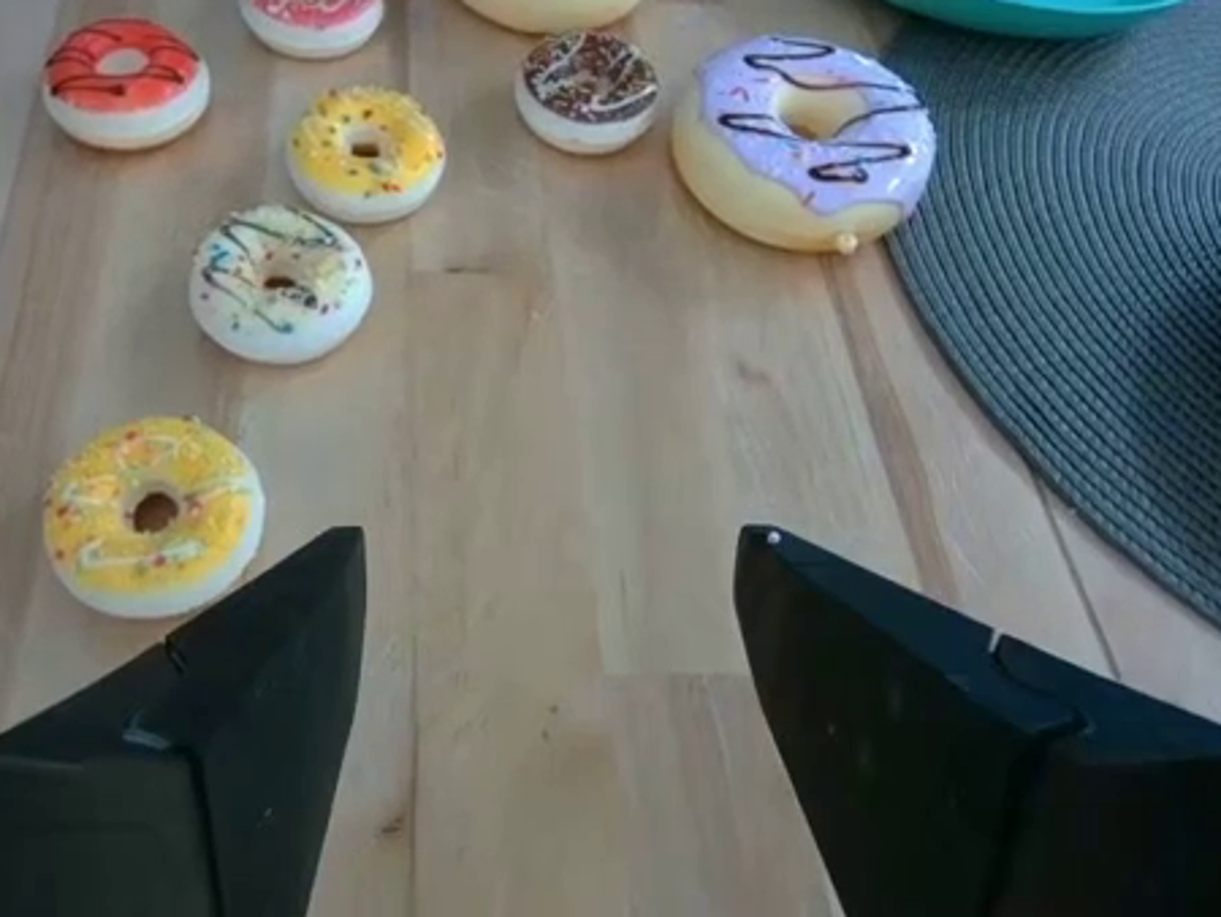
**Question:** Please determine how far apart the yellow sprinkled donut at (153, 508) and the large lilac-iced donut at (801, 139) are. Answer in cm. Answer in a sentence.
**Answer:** As the crow flies, the yellow sprinkled donut at (153, 508) to the large lilac-iced donut at (801, 139) is 21.7 cm.

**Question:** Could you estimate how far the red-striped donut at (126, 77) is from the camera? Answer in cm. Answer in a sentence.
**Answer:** In camera coordinates, the red-striped donut at (126, 77) has a depth of 27.0 cm.

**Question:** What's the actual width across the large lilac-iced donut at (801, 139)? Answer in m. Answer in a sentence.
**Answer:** The true width of the large lilac-iced donut at (801, 139) is 0.079 m.

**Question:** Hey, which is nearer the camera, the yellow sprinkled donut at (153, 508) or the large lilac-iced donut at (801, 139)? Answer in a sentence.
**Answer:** Of the yellow sprinkled donut at (153, 508) and the large lilac-iced donut at (801, 139), the camera is closer to the yellow sprinkled donut.

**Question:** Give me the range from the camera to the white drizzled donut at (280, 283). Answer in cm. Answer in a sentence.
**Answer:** From where the picture was taken, the white drizzled donut at (280, 283) is about 23.9 cm away.

